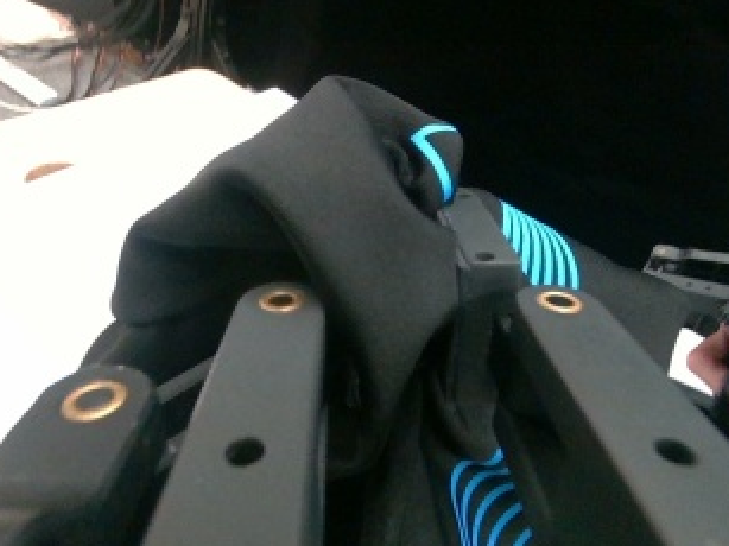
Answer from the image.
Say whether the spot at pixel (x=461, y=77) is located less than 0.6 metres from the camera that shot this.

no

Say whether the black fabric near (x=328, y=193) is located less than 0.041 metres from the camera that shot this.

no

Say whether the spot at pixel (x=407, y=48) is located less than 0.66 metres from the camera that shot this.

no

